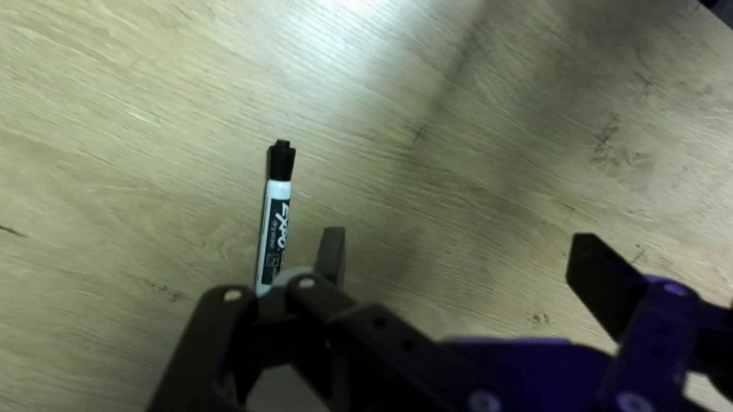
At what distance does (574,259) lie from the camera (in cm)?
15.5

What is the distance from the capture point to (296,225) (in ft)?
1.054

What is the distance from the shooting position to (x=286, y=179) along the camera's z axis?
0.312 metres

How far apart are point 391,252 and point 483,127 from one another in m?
0.123

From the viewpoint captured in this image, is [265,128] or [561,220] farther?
[561,220]

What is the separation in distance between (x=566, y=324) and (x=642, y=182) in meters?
0.143

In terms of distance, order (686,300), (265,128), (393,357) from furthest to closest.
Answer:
(265,128) → (686,300) → (393,357)

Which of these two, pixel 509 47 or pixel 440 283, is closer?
pixel 509 47

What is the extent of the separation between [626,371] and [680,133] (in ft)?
1.221

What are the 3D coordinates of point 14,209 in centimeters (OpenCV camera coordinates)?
(-23.8, 0.2, 28.2)

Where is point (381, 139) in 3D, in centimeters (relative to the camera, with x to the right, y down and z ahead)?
(0.9, -5.2, 32.0)

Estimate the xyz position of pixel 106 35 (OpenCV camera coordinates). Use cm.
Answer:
(-17.1, -11.1, 27.3)

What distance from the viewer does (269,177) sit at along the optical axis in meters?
0.311

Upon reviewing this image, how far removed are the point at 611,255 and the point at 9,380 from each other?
1.290ft

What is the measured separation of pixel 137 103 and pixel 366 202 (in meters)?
0.174

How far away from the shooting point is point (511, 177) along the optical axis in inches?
13.57

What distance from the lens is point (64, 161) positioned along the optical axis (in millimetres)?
283

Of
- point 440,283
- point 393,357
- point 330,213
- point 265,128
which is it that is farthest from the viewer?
point 440,283

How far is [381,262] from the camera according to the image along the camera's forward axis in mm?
341

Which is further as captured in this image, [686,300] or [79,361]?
[79,361]

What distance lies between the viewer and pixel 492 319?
1.221 ft

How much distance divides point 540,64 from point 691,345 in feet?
0.937

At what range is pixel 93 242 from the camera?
29.6 centimetres
